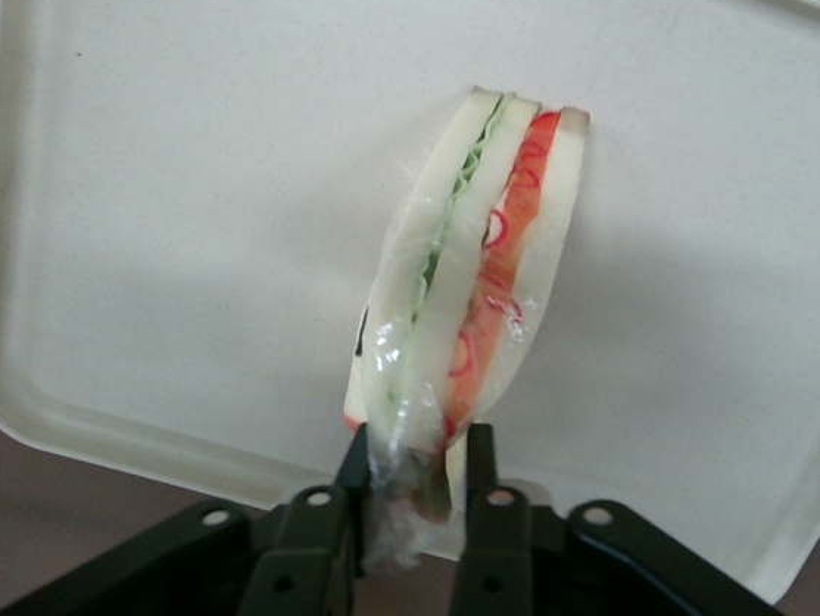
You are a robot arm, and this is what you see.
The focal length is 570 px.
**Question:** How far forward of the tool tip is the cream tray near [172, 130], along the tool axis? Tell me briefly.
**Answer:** Roughly 7.3cm ahead of the tips.

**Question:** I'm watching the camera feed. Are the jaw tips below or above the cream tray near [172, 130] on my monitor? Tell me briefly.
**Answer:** In the picture, the jaw tips are below the cream tray near [172, 130].

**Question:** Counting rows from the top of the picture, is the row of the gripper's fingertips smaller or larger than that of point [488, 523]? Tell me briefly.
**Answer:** The row number is smaller for the gripper's fingertips.

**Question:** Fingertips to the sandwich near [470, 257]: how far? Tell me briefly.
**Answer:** Around 5.9cm to the sandwich near [470, 257].

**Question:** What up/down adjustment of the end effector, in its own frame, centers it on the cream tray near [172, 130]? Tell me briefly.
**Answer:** 9.5cm up in the tool frame.

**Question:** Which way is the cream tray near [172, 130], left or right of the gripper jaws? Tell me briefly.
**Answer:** It's left for the cream tray near [172, 130].

